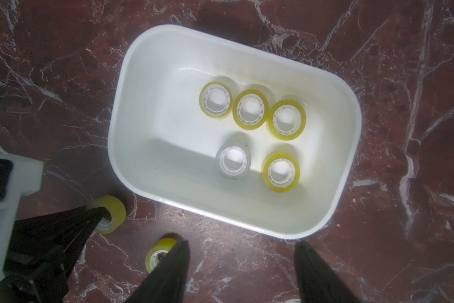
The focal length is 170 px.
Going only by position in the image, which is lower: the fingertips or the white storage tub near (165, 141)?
the fingertips

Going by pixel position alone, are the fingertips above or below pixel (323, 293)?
above

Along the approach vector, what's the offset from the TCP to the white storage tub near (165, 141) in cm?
15.6

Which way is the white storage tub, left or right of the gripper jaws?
left

